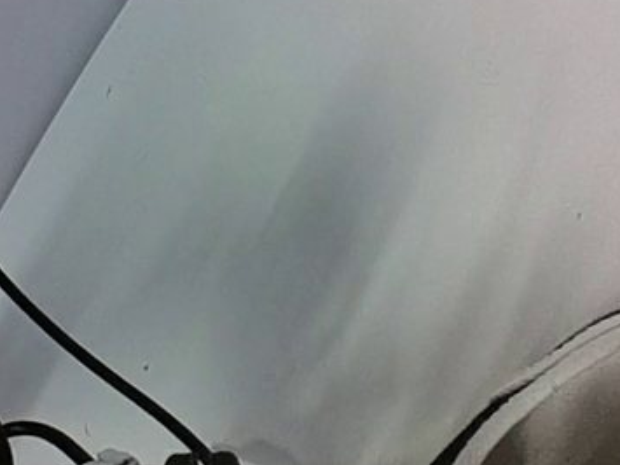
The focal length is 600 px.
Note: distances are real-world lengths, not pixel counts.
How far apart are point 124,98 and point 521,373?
16.44 inches

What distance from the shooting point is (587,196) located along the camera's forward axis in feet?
0.771

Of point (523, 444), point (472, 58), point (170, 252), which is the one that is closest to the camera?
point (523, 444)

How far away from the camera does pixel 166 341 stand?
344 mm

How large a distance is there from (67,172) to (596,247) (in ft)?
1.474

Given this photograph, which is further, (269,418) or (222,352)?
(222,352)

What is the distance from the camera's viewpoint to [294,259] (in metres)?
0.315

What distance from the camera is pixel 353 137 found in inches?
12.89

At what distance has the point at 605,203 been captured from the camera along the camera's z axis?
0.229 metres

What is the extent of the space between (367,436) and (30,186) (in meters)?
0.452

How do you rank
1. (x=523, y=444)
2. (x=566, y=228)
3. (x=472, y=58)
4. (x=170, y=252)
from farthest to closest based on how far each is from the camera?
(x=170, y=252)
(x=472, y=58)
(x=566, y=228)
(x=523, y=444)

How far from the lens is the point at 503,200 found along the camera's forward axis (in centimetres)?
25.8

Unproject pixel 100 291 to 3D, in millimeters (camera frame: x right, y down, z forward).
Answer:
(-146, 43, 403)

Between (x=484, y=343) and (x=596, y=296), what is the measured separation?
4.9 centimetres

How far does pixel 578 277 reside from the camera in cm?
22.4

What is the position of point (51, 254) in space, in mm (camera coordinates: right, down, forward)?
(-214, 21, 468)

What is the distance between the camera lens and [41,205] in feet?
1.699

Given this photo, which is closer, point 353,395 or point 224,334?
point 353,395

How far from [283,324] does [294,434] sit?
58 millimetres

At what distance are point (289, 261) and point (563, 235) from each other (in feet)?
0.465

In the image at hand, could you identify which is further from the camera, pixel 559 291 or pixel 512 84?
pixel 512 84

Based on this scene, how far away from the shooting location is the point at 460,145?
284 mm

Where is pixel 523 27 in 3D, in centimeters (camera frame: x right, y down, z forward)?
(11.4, -10.3, 28.9)
